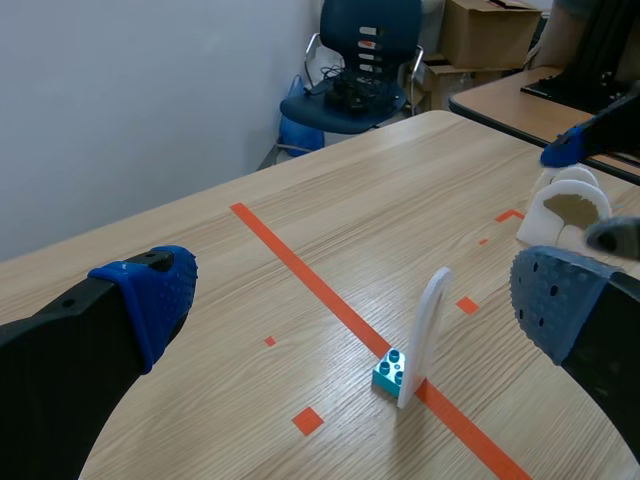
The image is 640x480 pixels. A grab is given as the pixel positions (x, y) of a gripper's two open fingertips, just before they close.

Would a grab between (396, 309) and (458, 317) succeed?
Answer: Yes

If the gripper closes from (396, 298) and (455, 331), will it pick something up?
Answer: Yes

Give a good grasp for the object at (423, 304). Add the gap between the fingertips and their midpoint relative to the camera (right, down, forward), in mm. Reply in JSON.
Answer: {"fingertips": [[405, 306], [442, 326]], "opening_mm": 31, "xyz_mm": [76, 52, 299]}

